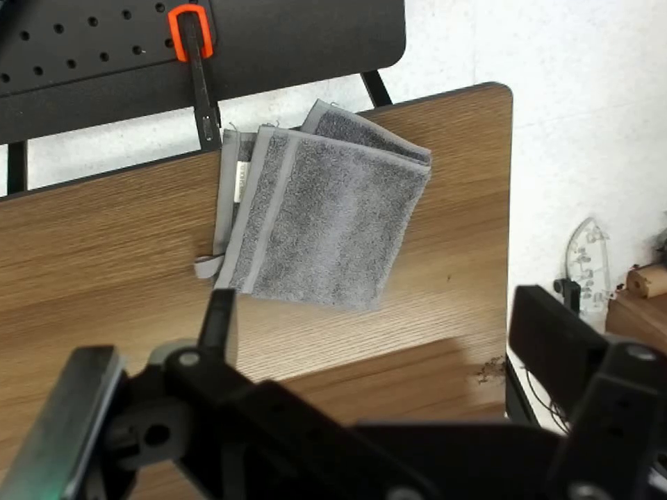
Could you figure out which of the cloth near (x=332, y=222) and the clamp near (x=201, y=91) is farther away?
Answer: cloth
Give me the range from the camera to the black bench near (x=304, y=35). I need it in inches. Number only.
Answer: 16.3
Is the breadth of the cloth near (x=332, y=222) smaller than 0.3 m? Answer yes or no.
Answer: Yes.
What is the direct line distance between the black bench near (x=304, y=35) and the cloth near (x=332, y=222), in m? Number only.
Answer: 0.159
